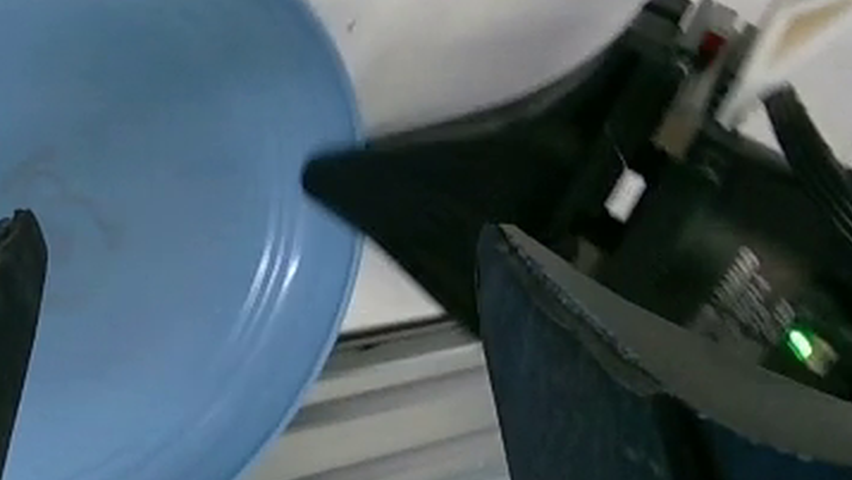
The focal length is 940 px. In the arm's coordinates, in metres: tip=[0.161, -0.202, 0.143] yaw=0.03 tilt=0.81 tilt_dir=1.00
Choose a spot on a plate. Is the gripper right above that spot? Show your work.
Plate: pixel (89, 158)
Where the gripper would land: (34, 90)
Error right in the picture: about 0.015 m
Error up in the picture: about -0.021 m
Picture right, in the arm's axes = (cos(yaw), sin(yaw)) = (cos(0.03), sin(0.03)) = (1.000, 0.030)
Picture up, in the arm's axes = (-sin(yaw), cos(yaw)) = (-0.030, 1.000)
Move = error right * picture right + error up * picture up = 0.015 * (1.000, 0.030) + (-0.021) * (-0.030, 1.000) = (0.016, -0.021) m
New position = tip + move = (0.161, -0.202) + (0.016, -0.021) = (0.177, -0.223) m
Distance to move = sqrt(0.016^2 + (-0.021)^2) = 0.026 m
Lined up (within 0.02 m)? 0.026 >= 0.02, so no
